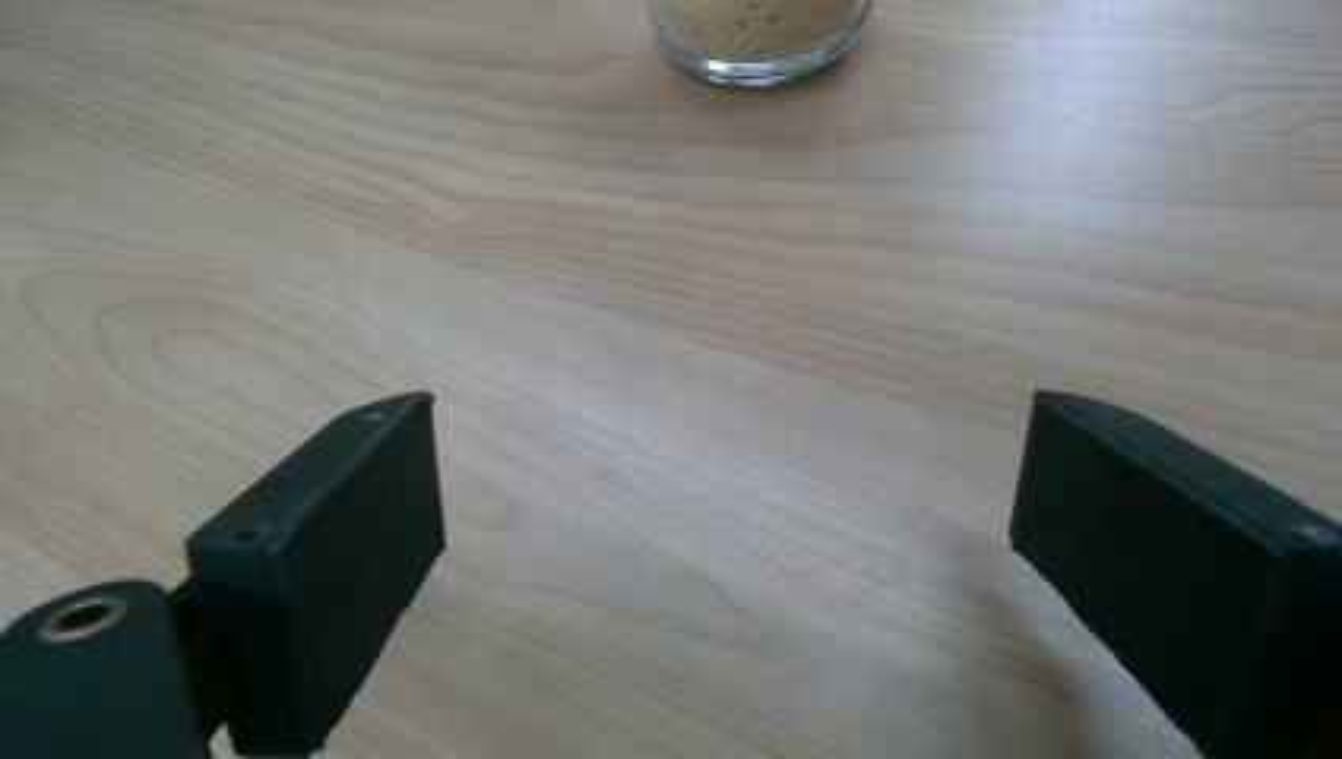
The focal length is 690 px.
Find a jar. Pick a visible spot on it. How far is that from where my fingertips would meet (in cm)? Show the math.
Where the fingertips would meet: at (724, 419), depth ≈ 11.2 cm
Jar: at (748, 42), depth ≈ 16.6 cm
Ahead = object depth - fingertip depth = 16.6 - 11.2 = 5.4 cm
Right of the fingertips ≈ 1.0 cm
Down from the fingertips ≈ -8.8 cm
Straight-line distance = √(ahead² + right² + down²) = √(5.4² + 1.0² + (-8.8)²) = 10.4 cm
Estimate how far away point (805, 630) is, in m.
0.11
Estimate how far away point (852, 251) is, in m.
0.15
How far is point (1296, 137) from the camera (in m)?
0.15
